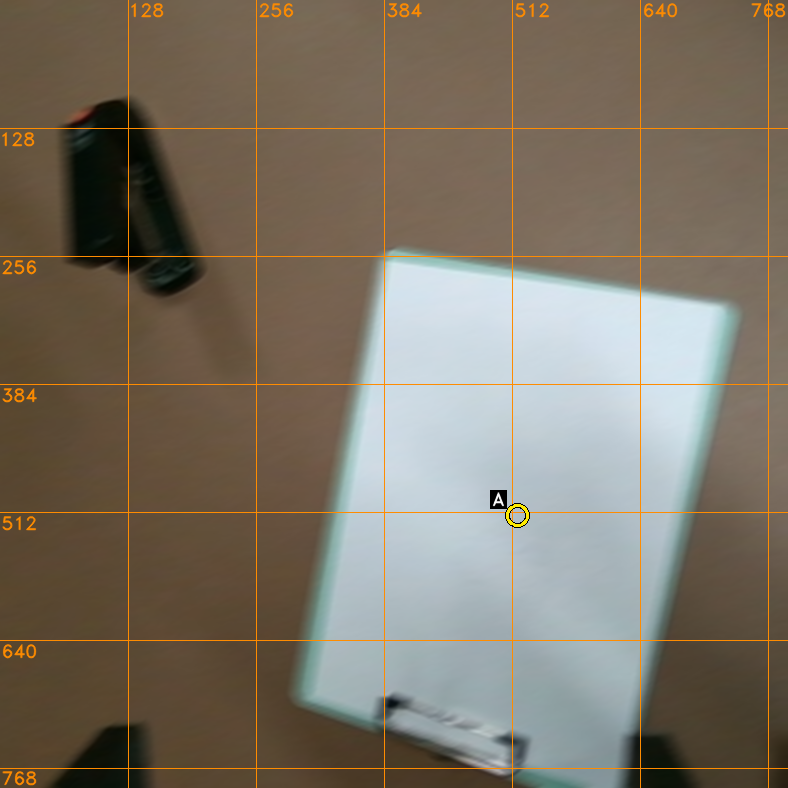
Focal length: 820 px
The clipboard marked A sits 503 millimeters from the camera.
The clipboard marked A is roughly 220 millimeters across.
